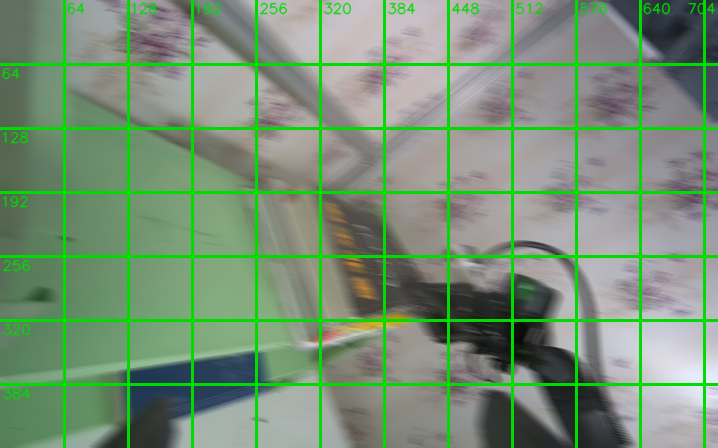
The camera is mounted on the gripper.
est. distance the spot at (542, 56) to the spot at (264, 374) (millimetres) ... 843
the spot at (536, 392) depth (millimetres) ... 706
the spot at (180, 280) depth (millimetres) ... 223
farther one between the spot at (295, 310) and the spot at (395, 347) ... spot at (395, 347)
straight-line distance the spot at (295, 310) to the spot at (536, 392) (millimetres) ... 642
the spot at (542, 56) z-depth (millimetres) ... 762
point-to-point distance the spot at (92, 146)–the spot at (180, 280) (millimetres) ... 112
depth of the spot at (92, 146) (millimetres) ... 217
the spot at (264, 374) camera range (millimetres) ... 422
